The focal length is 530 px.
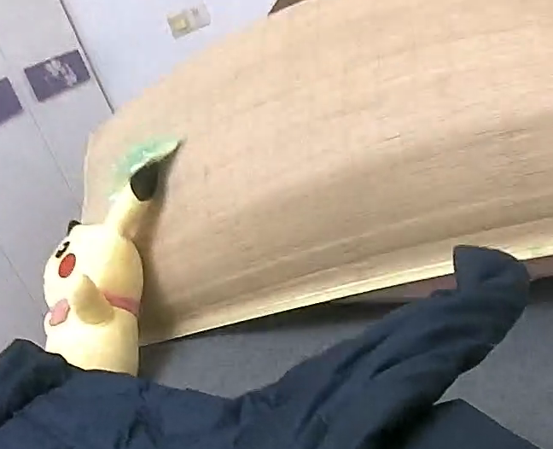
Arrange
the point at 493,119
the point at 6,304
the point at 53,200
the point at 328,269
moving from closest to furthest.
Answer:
the point at 493,119 < the point at 328,269 < the point at 6,304 < the point at 53,200

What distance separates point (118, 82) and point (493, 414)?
75.81 inches

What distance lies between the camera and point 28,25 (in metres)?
1.732

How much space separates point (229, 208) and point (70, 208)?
1.268 metres

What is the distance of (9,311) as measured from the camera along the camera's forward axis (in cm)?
149.5

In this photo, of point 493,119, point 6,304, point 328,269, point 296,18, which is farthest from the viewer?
point 6,304

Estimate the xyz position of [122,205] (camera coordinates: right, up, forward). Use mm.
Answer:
(-230, 38, 774)

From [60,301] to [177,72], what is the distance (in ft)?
1.547

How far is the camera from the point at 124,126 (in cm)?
97.2

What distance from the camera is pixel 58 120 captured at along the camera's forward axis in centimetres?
181.3

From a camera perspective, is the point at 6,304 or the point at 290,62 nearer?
the point at 290,62

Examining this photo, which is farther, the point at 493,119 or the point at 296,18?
the point at 296,18

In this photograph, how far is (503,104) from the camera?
0.550 metres

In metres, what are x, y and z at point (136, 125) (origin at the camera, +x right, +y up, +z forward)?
(-0.253, 0.196, 0.944)

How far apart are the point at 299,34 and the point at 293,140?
0.217m

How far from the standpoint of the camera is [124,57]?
195.5cm

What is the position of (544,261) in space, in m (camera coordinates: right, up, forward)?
(0.334, -0.028, 0.602)

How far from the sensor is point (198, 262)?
2.524 ft

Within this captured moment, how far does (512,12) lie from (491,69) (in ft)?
0.392

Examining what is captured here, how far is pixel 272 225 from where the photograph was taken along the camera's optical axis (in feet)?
2.276

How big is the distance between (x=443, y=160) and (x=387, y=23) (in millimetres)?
256

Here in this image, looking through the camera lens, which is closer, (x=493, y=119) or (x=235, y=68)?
(x=493, y=119)

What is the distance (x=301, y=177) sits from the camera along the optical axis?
669 millimetres
